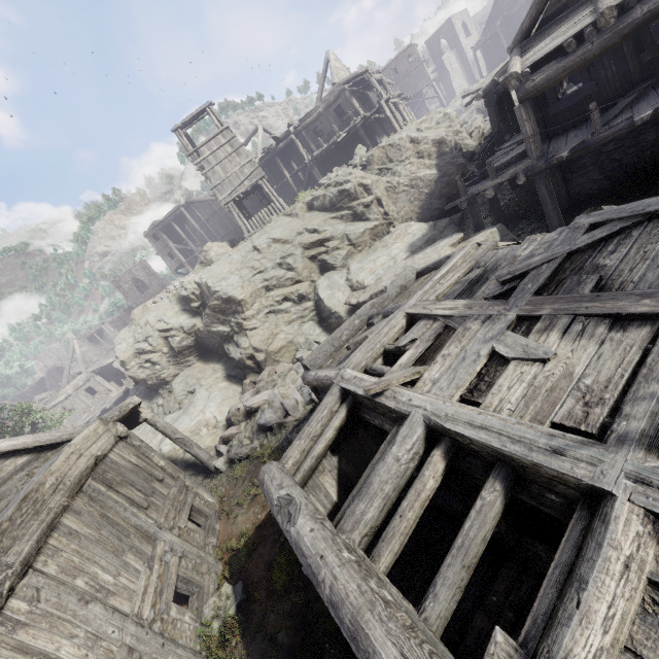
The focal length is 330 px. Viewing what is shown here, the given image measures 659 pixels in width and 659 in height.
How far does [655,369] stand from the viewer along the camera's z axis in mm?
2953

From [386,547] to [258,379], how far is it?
12.1 meters

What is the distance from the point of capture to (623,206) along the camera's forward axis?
5.42 m

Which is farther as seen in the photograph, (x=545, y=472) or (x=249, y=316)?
(x=249, y=316)

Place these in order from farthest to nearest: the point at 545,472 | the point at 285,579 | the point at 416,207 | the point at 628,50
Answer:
the point at 416,207 → the point at 628,50 → the point at 285,579 → the point at 545,472

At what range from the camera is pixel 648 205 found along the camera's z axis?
5.04 m

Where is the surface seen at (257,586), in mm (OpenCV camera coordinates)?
(-1721, 6177, 7922)

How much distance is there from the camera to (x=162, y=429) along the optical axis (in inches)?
472

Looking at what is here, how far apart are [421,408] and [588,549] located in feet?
7.19

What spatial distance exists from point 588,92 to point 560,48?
1.63 m

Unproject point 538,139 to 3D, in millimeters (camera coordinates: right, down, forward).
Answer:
(6565, -5982, 10375)

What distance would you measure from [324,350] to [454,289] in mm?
3481

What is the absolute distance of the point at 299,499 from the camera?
460 centimetres

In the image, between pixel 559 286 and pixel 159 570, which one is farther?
pixel 159 570

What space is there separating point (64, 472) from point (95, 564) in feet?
7.03

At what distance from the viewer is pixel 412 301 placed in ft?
23.6

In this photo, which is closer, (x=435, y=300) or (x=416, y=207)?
(x=435, y=300)

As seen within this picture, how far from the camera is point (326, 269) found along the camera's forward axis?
1714 centimetres

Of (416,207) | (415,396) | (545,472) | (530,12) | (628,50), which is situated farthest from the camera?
(416,207)

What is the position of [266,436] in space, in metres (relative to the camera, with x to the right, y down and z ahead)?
(-2.39, 4.03, 12.45)

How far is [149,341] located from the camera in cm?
1845

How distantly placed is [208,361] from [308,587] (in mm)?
13837

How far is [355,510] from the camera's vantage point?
4004 millimetres
